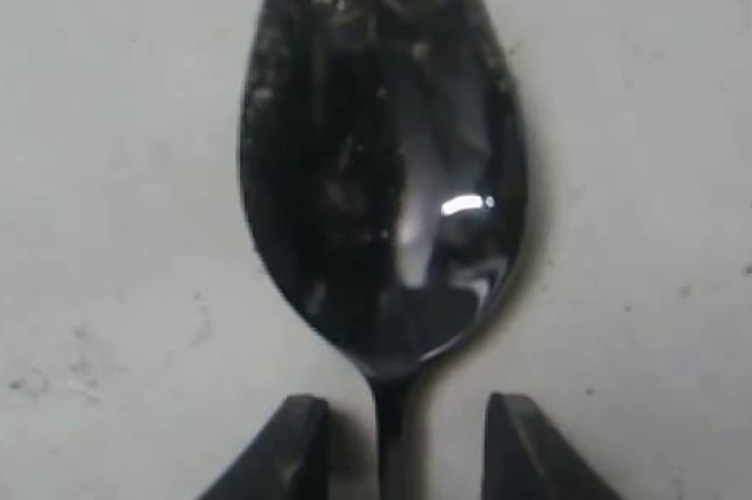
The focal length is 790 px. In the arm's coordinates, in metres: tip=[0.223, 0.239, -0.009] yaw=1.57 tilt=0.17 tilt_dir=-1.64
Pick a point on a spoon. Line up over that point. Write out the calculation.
Spoon: at (384, 192)
Where the gripper would land: (412, 443)
Offset right in the image ≈ -0.004 m
Offset up in the image ≈ 0.041 m
Image right, in the arm's axes = (cos(yaw), sin(yaw)) = (cos(1.57), sin(1.57)) = (0.001, 1.000)
Image up, in the arm's axes = (-sin(yaw), cos(yaw)) = (-1.000, 0.001)
Move = offset right × image right + offset up × image up = -0.004 × (0.001, 1.000) + 0.041 × (-1.000, 0.001) = (-0.041, -0.004) m
Goal = tip + move = (0.223, 0.239) + (-0.041, -0.004) = (0.182, 0.235) m
Length of the move = √((-0.041)² + (-0.004)²) = 0.041 m
Lined up already (within 0.02 m)? 0.041 ≥ 0.02, so no
